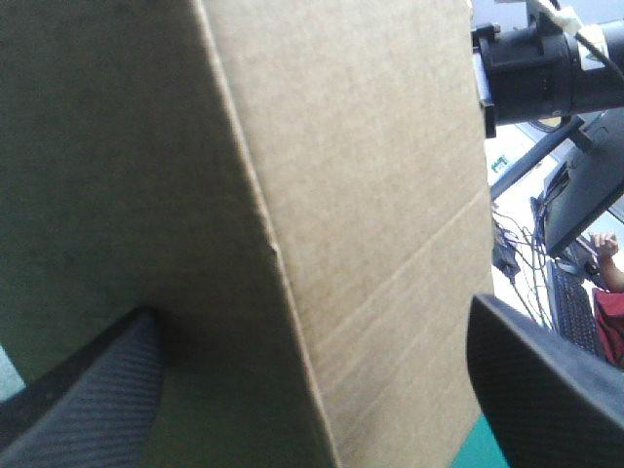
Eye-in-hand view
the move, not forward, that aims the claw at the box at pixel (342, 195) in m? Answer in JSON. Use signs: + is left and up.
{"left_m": -0.007, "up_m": 0.032}
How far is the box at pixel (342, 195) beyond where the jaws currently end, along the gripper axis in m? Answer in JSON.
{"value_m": 0.014}
